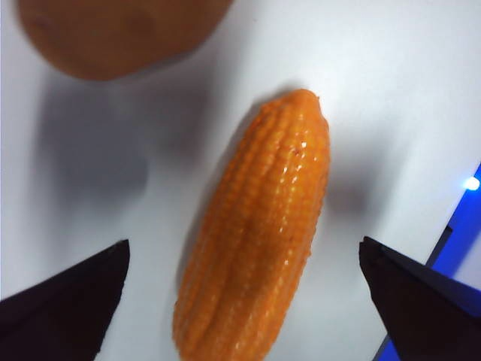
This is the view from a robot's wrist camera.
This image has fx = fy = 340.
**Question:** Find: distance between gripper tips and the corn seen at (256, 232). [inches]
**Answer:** 0.5 in.

